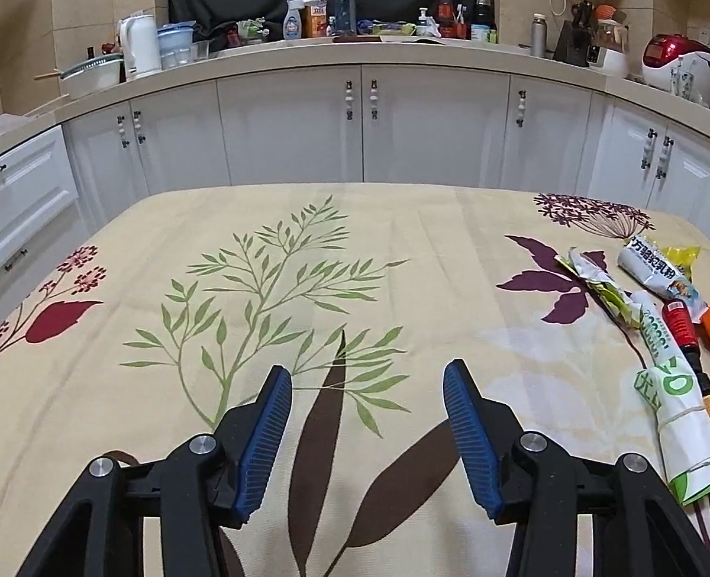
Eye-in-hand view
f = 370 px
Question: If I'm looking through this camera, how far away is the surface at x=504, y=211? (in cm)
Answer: 34.4 centimetres

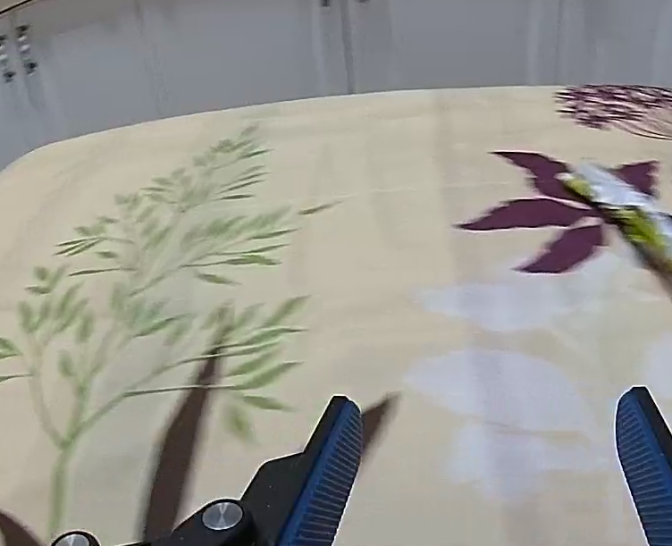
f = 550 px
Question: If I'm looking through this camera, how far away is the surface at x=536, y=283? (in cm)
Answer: 22.1 centimetres

